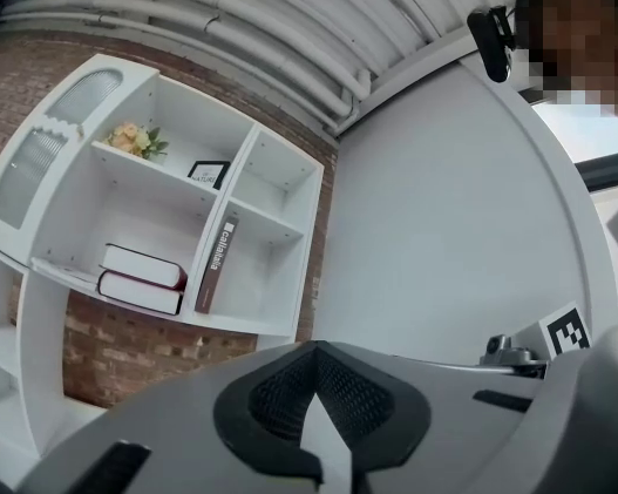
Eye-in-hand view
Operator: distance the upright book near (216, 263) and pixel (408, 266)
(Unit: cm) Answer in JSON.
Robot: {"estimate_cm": 63.5}
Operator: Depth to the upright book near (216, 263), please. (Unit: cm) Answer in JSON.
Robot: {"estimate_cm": 38.2}
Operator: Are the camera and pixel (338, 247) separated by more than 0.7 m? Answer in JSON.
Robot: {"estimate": true}
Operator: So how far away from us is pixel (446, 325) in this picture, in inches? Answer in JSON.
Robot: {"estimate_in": 17.3}
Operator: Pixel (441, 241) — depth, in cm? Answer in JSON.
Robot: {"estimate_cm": 54.2}
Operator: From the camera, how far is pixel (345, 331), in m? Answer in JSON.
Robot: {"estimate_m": 0.730}
